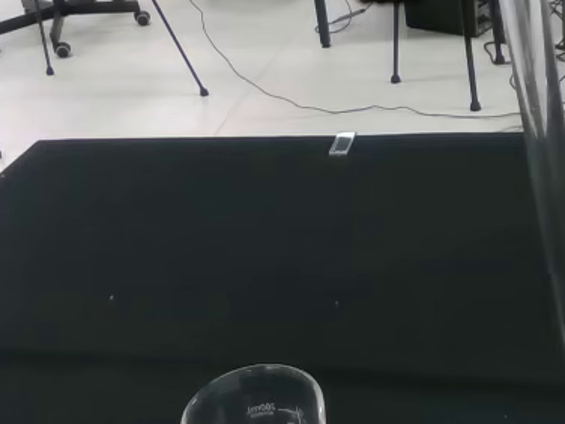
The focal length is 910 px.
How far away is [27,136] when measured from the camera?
2926 millimetres

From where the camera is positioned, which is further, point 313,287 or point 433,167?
point 433,167

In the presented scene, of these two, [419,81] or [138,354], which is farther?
[419,81]

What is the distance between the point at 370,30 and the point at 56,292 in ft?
8.881

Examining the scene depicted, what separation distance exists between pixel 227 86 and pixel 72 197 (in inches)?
86.69

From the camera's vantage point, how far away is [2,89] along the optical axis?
331.7 cm

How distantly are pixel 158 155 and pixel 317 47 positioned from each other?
7.829ft

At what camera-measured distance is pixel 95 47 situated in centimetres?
356.6

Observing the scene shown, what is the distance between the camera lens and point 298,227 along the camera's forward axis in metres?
0.763

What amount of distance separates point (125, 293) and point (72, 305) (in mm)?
40

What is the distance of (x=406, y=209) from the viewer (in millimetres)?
758

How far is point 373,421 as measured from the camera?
556 mm

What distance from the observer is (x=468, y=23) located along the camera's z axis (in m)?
2.794

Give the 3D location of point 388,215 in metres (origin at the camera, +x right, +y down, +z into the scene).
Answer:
(0.088, 0.003, 0.756)

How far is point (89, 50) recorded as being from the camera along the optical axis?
11.673 feet

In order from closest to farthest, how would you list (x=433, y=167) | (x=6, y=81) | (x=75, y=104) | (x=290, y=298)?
(x=290, y=298) → (x=433, y=167) → (x=75, y=104) → (x=6, y=81)

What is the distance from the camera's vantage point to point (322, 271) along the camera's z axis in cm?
70.0

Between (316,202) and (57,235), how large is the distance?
0.227 metres

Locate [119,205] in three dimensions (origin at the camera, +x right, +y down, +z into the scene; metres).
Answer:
(-0.148, -0.007, 0.846)

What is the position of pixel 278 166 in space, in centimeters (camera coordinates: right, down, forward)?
(-0.4, -4.3, 86.4)

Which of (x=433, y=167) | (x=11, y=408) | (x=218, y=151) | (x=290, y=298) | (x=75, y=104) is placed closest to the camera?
(x=11, y=408)

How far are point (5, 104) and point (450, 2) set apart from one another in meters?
1.562

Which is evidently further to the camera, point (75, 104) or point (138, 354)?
point (75, 104)
